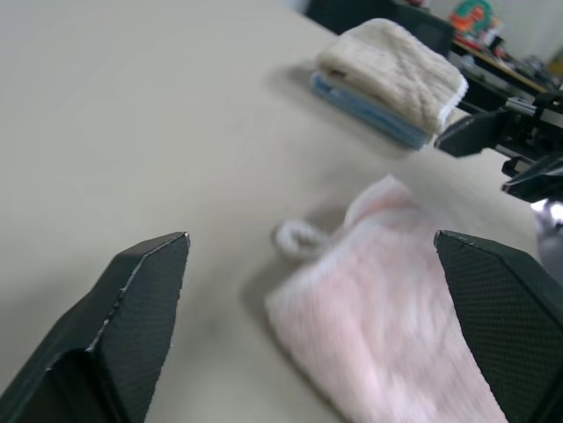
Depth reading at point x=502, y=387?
7.1 cm

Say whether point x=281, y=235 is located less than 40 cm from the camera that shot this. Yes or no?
yes

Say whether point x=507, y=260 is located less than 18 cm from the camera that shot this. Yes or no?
yes

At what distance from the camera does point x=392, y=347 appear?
17.3 cm

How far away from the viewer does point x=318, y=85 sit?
42.7 cm

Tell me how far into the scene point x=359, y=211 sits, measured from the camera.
21.8 cm

